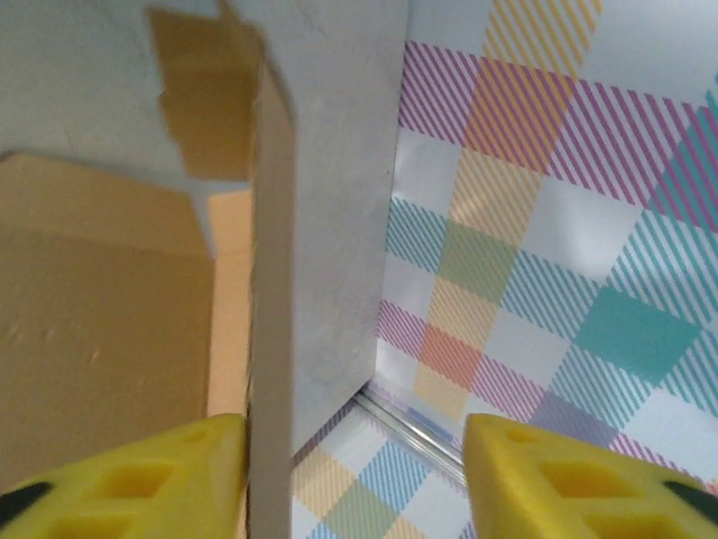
[request] the camera and the point at (549, 449) more than 100mm apart?
(A) No
(B) Yes
[reply] A
[request] the camera and the point at (433, 429) more than 400mm apart?
(A) Yes
(B) No
[reply] A
[request] the camera and the point at (64, 73) more than 530mm apart?
(A) No
(B) Yes
[reply] A
[request] the camera and the point at (72, 65) more than 300mm apart?
(A) Yes
(B) No
[reply] B
[request] the camera and the point at (394, 154) more than 880mm apart?
(A) Yes
(B) No
[reply] B
[request] the camera and the point at (141, 364) more than 100mm apart?
(A) No
(B) Yes
[reply] B
[request] please estimate depth for the point at (145, 311)
(A) 279mm
(B) 134mm
[reply] A
